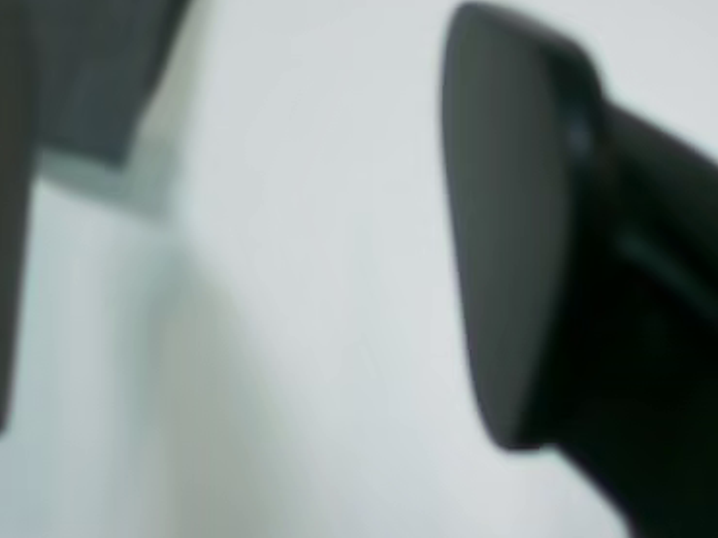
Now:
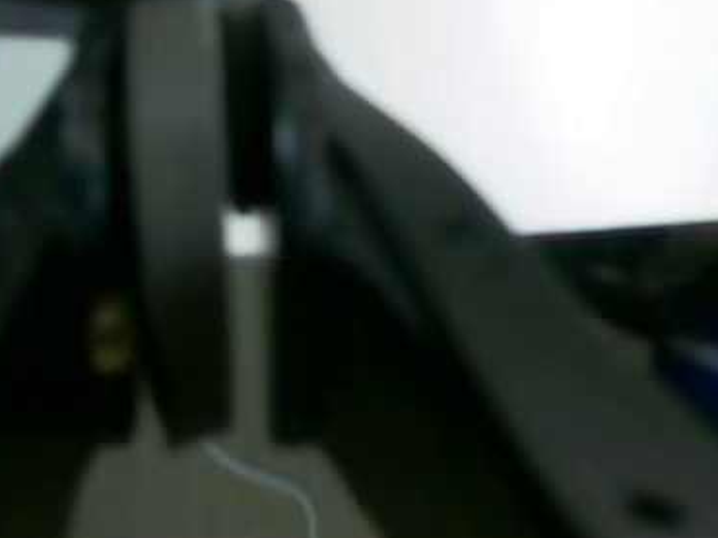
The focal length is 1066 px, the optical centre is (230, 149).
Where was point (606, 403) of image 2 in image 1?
on the gripper
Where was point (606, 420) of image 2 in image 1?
on the gripper
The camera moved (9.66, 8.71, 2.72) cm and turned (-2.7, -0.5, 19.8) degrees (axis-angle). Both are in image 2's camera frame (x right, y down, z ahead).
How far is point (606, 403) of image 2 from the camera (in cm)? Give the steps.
Same point in image 1: it moves with the camera, so can't triangulate
Depth by eye ~ 6.5 cm
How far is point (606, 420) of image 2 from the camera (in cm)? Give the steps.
Same point in image 1: it moves with the camera, so can't triangulate
Depth by eye ~ 6.3 cm
